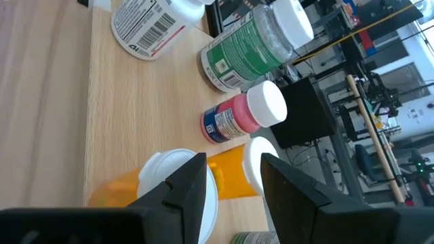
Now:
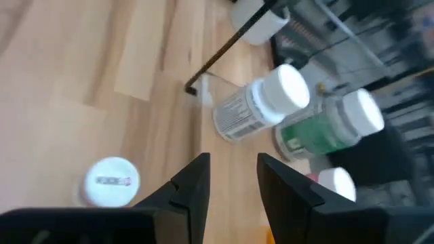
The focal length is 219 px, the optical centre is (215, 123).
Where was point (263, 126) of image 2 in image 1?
[174, 23]
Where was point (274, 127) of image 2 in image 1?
[200, 50]
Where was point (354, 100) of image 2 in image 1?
[285, 2]
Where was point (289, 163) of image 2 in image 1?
[219, 95]
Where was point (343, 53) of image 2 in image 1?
hidden
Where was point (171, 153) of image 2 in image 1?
[52, 75]
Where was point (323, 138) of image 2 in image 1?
[253, 54]
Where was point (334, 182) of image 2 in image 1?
[264, 94]
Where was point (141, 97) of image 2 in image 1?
out of view
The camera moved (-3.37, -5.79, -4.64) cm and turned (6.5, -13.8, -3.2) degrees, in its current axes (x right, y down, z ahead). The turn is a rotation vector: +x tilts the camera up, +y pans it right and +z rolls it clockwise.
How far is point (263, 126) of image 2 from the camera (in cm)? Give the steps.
In image 1: (174, 23)
Lens distortion: small
Without the rotation = (174, 23) rotated by (-6.5, 13.8, 3.2) degrees = (233, 52)
Disparity in y = 52 - 126 = -74 px
Pixels from centre = 52 - 123 = -71 px
Depth = (focal length × move down - pixels from centre × move ahead) / disparity = (219 × (-5.79) - (-71) × (-4.64)) / (-74) = (-1268.01 - 329.44) / (-74) = -1597.45 / (-74) = 21.6 cm
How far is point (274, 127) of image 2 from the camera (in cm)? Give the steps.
In image 1: (200, 50)
Lens distortion: small
Without the rotation = (200, 50) rotated by (-6.5, 13.8, 3.2) degrees = (256, 77)
Disparity in y = 77 - 127 = -50 px
Pixels from centre = 77 - 123 = -46 px
Depth = (focal length × move down - pixels from centre × move ahead) / disparity = (219 × (-5.79) - (-46) × (-4.64)) / (-50) = (-1268.01 - 213.44) / (-50) = -1481.45 / (-50) = 29.6 cm
